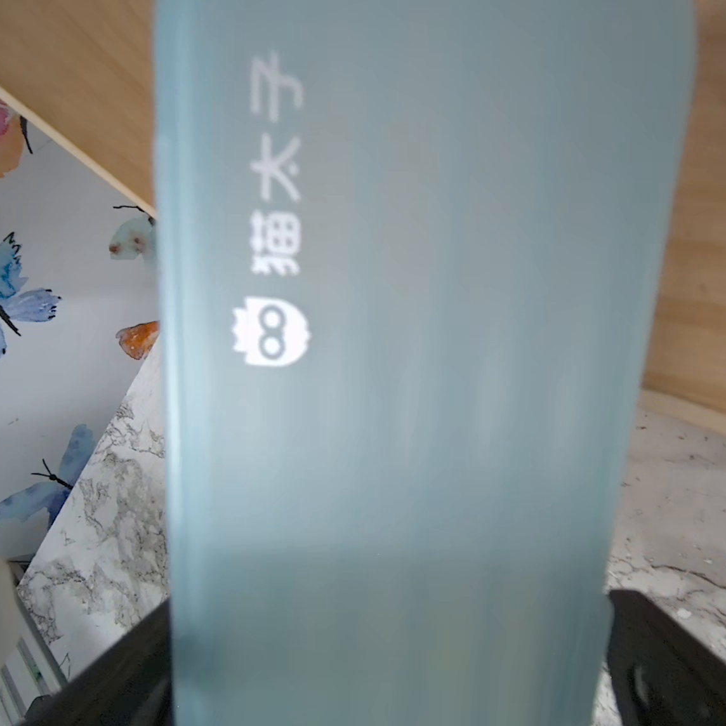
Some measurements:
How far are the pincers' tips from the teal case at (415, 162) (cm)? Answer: Around 8.6 centimeters to the teal case at (415, 162).
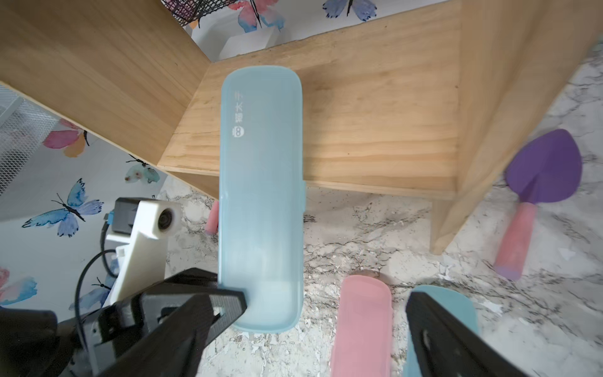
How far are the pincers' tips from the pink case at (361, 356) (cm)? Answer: Around 28.0 centimeters to the pink case at (361, 356).
